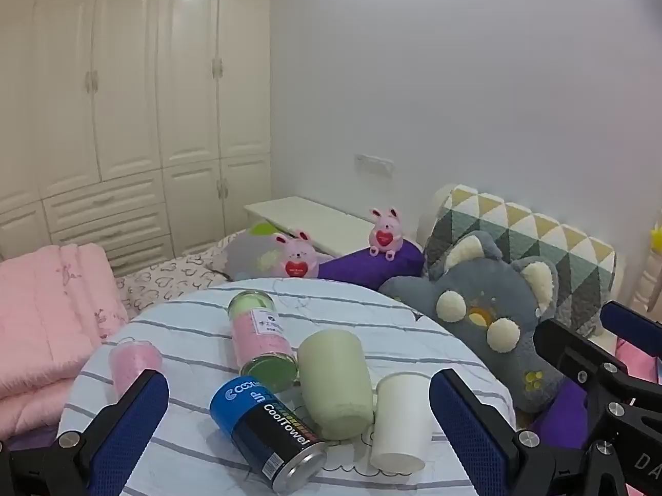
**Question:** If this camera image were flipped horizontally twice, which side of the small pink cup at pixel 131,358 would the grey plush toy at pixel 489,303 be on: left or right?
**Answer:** right

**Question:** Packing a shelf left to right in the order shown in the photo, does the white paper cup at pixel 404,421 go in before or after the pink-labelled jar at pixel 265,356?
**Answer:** after

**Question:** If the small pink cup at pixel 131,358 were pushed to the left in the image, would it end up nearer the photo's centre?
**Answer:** no

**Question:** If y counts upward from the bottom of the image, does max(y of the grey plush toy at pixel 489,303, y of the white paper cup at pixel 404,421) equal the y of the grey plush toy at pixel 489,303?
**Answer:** yes

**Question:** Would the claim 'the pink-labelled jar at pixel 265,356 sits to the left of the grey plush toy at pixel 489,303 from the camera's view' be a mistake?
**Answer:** no

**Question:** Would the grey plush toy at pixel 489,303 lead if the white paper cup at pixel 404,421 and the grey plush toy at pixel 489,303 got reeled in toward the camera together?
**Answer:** no

